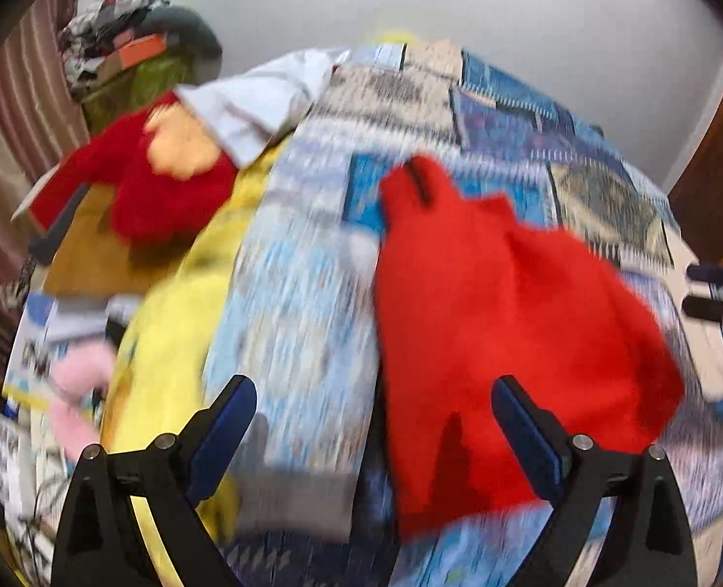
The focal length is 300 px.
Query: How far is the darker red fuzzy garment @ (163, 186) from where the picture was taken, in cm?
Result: 27.8 cm
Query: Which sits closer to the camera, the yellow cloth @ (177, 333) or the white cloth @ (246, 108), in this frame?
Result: the yellow cloth
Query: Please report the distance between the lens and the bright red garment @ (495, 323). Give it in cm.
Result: 17.6 cm
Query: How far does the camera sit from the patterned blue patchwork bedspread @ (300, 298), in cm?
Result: 19.6 cm
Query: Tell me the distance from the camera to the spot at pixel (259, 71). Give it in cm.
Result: 50.5 cm
